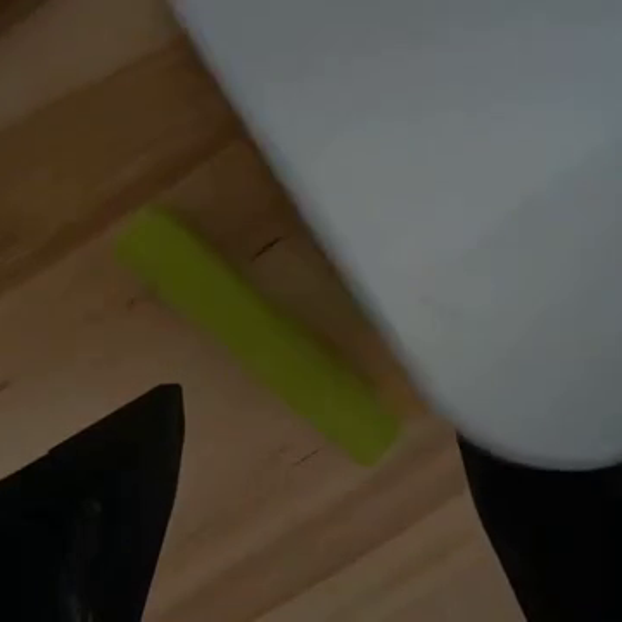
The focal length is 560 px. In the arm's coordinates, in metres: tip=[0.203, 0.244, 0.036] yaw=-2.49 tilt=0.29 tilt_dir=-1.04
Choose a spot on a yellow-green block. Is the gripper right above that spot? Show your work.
Yellow-green block: pixel (171, 260)
Spot straight below the gripper: (309, 382)
Gap right in the image ≈ -0.035 m
Gap up in the image ≈ 0.032 m
Image right, in the arm's axes = (cos(yaw), sin(yaw)) = (cos(-2.49), sin(-2.49)) = (-0.795, -0.606)
Image up, in the arm's axes = (-sin(yaw), cos(yaw)) = (0.606, -0.795)
Move = gap right * image right + gap up * image up = -0.035 * (-0.795, -0.606) + 0.032 * (0.606, -0.795) = (0.047, -0.004) m
New position = tip + move = (0.203, 0.244) + (0.047, -0.004) = (0.250, 0.240) m
Distance to move = sqrt(0.047^2 + (-0.004)^2) = 0.047 m
Lined up (within 0.02 m)? 0.047 >= 0.02, so no
